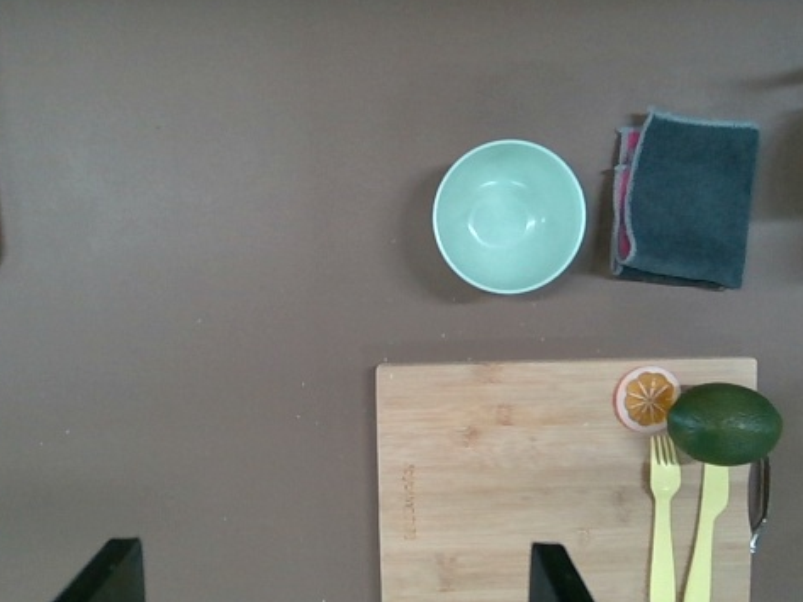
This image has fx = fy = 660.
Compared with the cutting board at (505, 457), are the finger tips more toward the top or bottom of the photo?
The finger tips are closer to the bottom edge than the cutting board at (505, 457).
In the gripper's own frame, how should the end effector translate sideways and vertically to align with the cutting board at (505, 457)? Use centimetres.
Go 11.8cm to the right and 10.6cm down.
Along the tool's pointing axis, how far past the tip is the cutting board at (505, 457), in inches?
Roughly 15.6in ahead of the tips.
